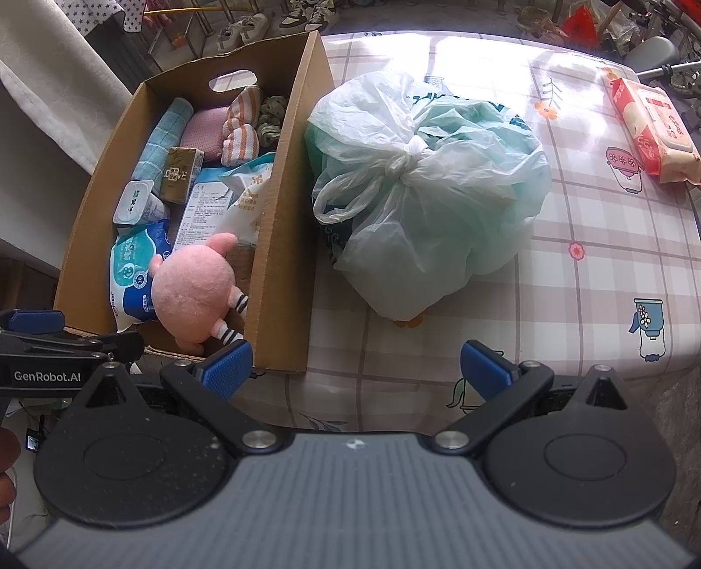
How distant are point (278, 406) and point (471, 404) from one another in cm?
18.9

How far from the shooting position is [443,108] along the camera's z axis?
9.10 inches

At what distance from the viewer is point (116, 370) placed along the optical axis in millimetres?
73

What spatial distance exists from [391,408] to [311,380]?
0.08 m

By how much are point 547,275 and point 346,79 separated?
15.31 inches

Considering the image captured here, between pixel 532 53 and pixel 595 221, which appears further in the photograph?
pixel 532 53

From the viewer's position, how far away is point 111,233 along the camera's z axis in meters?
0.33

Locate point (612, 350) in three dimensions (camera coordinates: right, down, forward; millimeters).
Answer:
(284, 91, 270)

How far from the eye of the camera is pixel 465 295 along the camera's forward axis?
30.9 cm

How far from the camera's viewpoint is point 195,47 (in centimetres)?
115.4

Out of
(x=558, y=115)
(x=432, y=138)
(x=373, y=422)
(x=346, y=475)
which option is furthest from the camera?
(x=558, y=115)

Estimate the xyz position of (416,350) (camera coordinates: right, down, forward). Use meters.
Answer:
(0.058, 0.077, 0.300)

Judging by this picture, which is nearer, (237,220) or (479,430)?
(479,430)

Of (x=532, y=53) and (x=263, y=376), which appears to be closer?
(x=263, y=376)

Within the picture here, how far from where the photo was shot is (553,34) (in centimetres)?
83.7

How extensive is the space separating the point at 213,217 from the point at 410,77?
26.8 cm

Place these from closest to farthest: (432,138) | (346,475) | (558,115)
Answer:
(346,475) < (432,138) < (558,115)

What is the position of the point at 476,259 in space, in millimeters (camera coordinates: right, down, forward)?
(101, -8, 261)

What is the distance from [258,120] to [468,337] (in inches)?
14.64

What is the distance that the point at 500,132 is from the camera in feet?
0.72

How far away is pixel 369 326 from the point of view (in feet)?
1.02

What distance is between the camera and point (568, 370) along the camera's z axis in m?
0.27

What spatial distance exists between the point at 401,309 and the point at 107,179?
38.8cm
